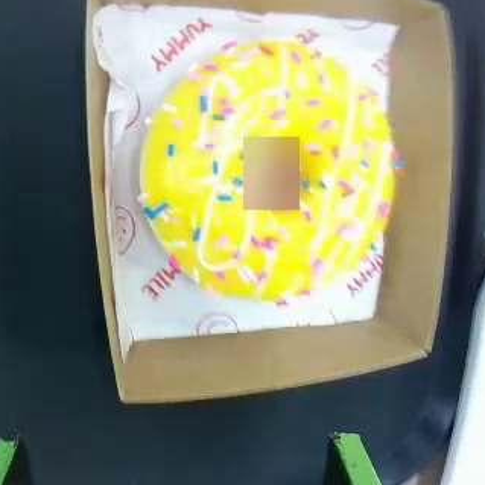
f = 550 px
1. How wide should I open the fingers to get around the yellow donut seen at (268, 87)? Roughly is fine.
9 centimeters
